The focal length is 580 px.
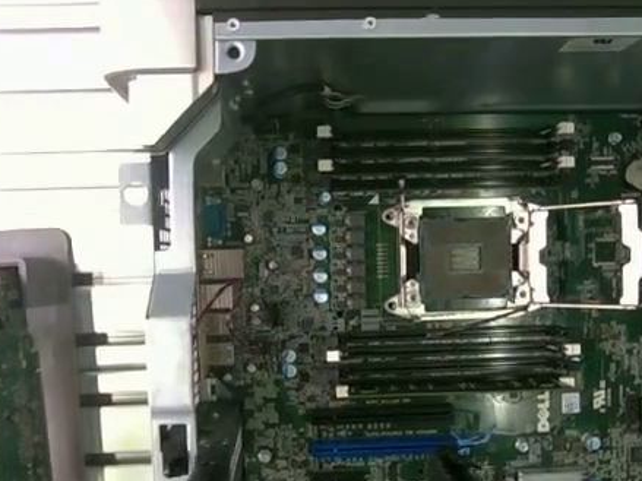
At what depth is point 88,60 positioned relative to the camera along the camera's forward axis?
374mm

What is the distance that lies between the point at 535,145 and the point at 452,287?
102 mm

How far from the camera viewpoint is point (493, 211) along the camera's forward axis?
0.366 metres

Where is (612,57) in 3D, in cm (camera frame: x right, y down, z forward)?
(13.6, -8.5, 27.8)

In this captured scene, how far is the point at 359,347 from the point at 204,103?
19.2cm

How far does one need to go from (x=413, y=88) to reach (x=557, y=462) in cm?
25.2

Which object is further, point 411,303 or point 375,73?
point 411,303

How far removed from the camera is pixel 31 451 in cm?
32.0

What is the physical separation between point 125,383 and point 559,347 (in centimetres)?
27.8

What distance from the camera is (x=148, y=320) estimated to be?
205 millimetres

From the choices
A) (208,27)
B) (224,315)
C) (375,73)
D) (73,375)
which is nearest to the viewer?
(208,27)

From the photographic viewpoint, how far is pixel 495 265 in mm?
364

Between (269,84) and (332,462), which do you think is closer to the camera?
(269,84)

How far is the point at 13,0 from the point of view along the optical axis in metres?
0.371

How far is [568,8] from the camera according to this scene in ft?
0.719

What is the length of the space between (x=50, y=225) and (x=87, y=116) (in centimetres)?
7.5

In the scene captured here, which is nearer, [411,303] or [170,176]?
[170,176]

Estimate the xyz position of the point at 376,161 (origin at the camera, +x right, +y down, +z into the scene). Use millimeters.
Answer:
(34, -48, 361)

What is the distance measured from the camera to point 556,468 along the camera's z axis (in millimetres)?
362

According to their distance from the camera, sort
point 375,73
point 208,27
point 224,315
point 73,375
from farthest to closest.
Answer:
point 73,375 → point 224,315 → point 375,73 → point 208,27

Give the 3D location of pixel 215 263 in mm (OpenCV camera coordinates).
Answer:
(-60, 14, 326)

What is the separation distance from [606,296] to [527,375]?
7.2cm

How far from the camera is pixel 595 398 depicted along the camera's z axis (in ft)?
1.205
